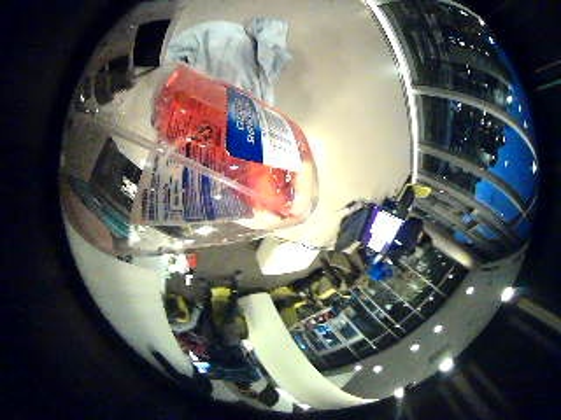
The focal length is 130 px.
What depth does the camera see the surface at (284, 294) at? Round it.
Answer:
That's 81 in.
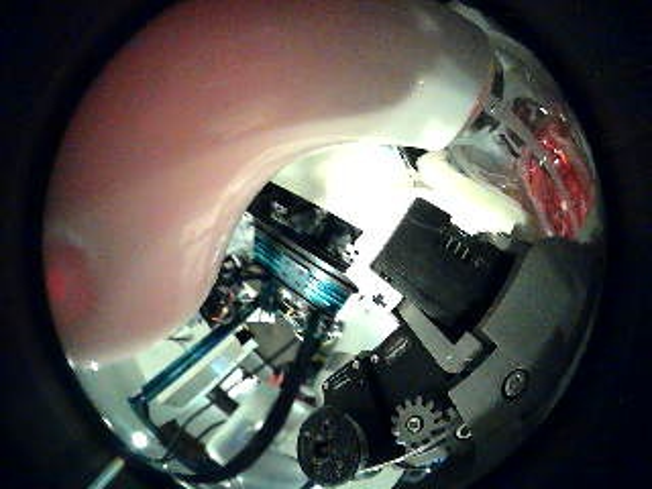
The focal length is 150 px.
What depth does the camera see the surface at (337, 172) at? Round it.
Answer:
That's 12 in.
